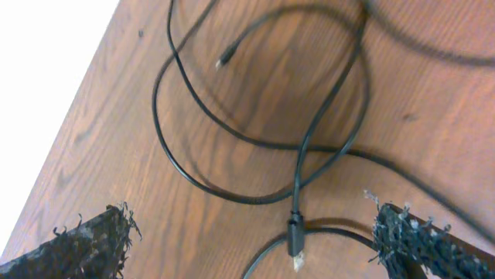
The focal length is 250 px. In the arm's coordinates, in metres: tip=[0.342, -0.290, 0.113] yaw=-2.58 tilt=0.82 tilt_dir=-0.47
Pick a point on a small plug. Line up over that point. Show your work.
Small plug: at (296, 221)
Going straight down, the gripper lands at: (318, 216)
Error right in the image ≈ -0.015 m
Error up in the image ≈ -0.003 m
Image right, in the arm's axes = (cos(yaw), sin(yaw)) = (cos(-2.58), sin(-2.58)) = (-0.846, -0.533)
Image up, in the arm's axes = (-sin(yaw), cos(yaw)) = (0.533, -0.846)
Move = error right × image right + error up × image up = -0.015 × (-0.846, -0.533) + (-0.003) × (0.533, -0.846) = (0.011, 0.011) m
Goal = tip + move = (0.342, -0.290) + (0.011, 0.011) = (0.353, -0.279) m
Length of the move = √(0.011² + 0.011²) = 0.016 m
Lined up already (within 0.02 m)? 0.016 < 0.02, so yes
